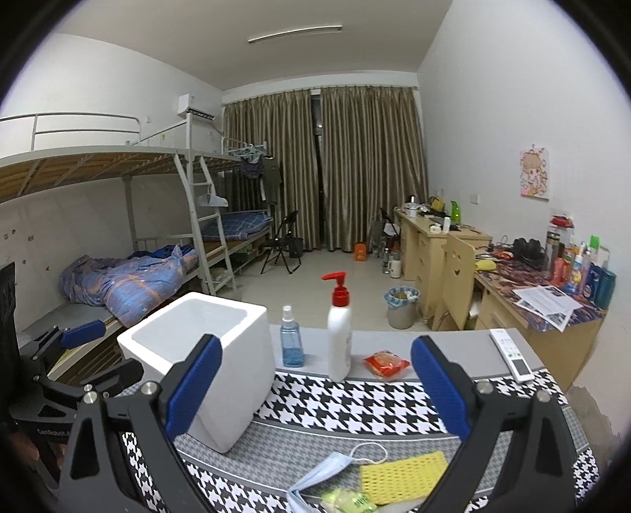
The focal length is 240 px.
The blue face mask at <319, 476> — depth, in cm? 20.9
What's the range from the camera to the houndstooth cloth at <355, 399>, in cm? 35.9
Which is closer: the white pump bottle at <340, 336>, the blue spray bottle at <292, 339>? white pump bottle
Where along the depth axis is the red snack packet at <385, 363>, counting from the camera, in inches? 16.0
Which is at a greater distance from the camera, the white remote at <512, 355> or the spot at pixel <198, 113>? spot at pixel <198, 113>
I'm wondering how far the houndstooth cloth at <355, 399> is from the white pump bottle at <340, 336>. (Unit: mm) 116
